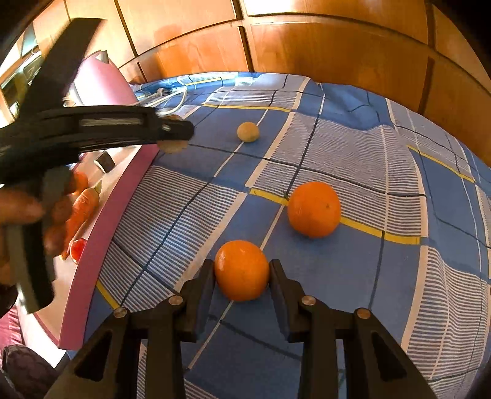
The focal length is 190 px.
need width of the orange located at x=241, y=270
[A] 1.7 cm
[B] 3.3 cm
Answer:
B
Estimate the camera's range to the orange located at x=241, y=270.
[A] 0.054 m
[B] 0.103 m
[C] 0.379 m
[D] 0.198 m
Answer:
B
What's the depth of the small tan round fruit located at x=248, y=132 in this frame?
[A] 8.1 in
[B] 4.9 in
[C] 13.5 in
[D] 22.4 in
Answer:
A
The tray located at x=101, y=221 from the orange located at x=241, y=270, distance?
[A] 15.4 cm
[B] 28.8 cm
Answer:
A
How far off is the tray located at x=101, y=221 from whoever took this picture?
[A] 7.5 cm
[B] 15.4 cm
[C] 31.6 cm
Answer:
B
